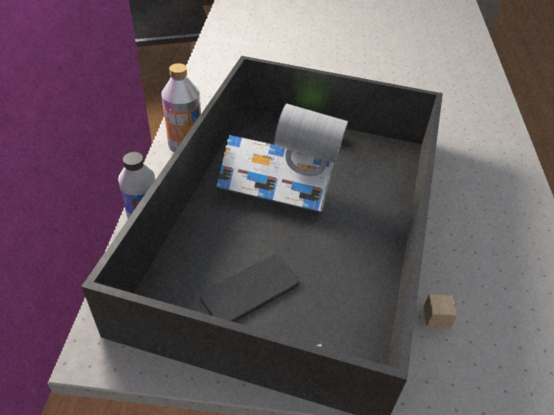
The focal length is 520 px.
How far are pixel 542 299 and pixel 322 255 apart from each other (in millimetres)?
341

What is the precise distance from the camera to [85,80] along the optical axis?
1435 mm

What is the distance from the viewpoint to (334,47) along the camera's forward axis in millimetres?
1334

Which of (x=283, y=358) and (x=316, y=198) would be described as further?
(x=316, y=198)

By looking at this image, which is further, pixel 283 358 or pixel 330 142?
pixel 330 142

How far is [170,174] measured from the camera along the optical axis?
80.6cm

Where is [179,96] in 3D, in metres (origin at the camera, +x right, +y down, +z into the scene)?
(-0.173, -0.197, 0.923)

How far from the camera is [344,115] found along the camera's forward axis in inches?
41.97

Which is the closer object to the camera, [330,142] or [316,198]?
[330,142]

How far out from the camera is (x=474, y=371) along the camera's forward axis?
2.341 feet

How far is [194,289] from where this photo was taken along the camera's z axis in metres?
0.786

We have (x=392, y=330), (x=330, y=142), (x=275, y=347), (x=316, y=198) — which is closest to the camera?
(x=275, y=347)

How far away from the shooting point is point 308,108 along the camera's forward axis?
1.078 metres

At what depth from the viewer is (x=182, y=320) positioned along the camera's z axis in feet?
2.053

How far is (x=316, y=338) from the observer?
73.5cm

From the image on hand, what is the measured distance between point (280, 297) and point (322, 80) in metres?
0.463

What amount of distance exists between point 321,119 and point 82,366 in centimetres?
50.0

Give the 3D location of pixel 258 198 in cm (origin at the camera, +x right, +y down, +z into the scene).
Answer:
(-3.3, -1.7, 93.0)

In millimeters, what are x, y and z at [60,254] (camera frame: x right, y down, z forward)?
(-580, 127, 1392)

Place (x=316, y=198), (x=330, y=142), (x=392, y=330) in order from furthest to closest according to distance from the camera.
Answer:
(x=316, y=198) → (x=330, y=142) → (x=392, y=330)

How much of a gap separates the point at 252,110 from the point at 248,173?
26.5 cm

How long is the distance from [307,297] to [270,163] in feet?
0.805

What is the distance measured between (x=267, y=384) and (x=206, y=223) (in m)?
0.308
